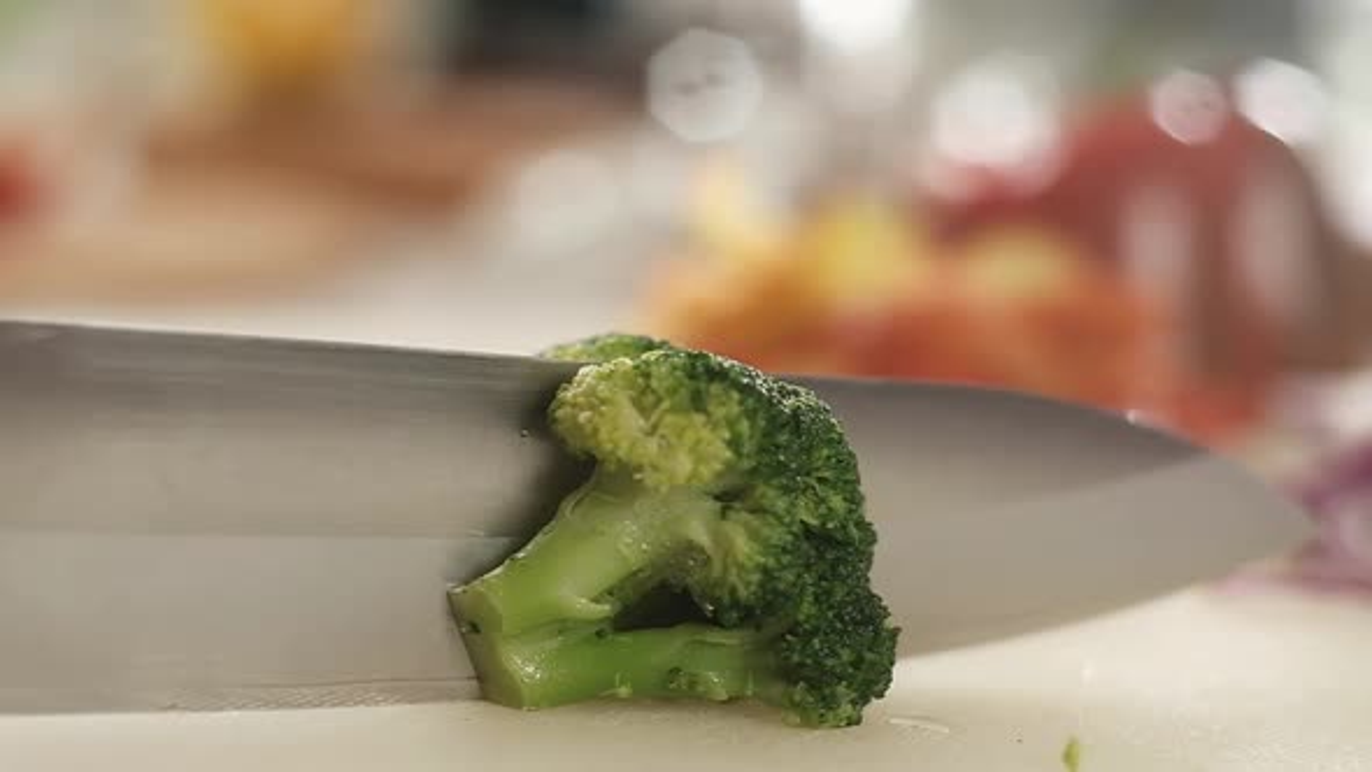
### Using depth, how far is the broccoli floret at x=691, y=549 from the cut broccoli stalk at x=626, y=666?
Straight line: 1.6 centimeters.

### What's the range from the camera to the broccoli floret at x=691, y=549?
Maybe 29.3 centimeters.

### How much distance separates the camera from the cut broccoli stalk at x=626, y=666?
The cut broccoli stalk at x=626, y=666 sits about 29.5 centimeters away.

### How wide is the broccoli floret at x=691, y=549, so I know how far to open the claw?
Maybe 4.9 centimeters.

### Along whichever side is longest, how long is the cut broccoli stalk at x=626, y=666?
3.4 centimeters or so.

